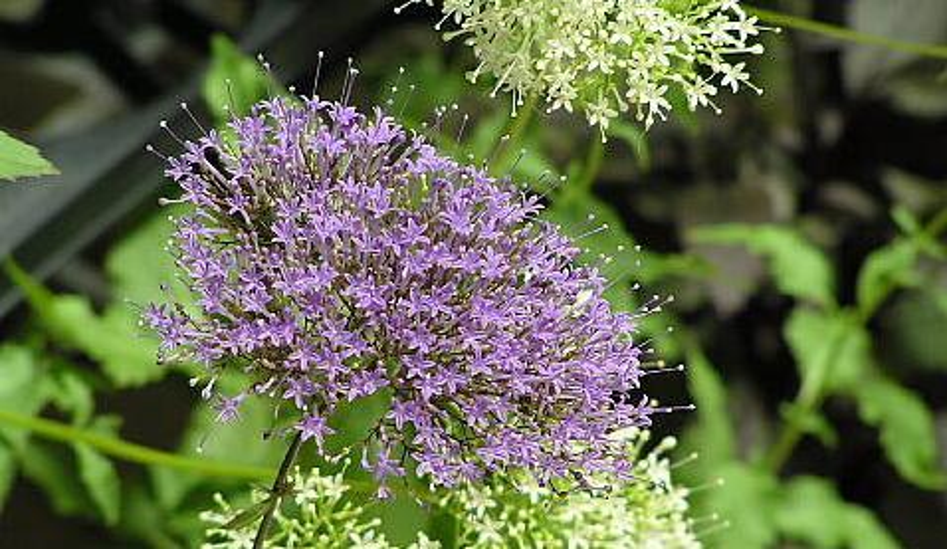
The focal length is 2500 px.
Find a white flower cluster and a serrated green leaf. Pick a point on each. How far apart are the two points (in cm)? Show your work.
White flower cluster: at (490, 514), depth ≈ 34.7 cm
Serrated green leaf: at (781, 258), depth ≈ 55.9 cm
Gap across the image ≈ 7.6 cm
Depth gap = 55.9 − 34.7 = 21.2 cm
Total distance = √(gap across the image² + depth gap²) = √(7.6² + 21.2²) = 22.5 cm
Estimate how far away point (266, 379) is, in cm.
30.8
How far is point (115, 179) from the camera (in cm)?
56.1
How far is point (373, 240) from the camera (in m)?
0.305
